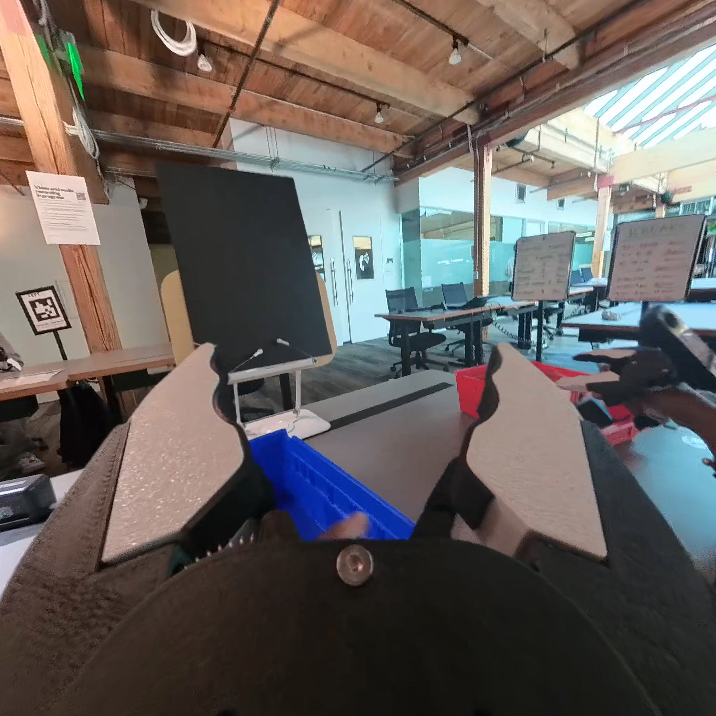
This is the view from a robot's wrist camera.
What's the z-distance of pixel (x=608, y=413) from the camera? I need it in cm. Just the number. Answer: 54.5
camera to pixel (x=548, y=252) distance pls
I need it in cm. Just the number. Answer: 148.2
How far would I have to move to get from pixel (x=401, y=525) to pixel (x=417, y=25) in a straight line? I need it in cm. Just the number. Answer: 433.7
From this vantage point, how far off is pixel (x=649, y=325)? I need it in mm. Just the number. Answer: 392
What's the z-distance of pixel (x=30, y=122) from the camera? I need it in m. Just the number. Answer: 1.894
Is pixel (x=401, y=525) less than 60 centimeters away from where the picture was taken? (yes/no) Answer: yes
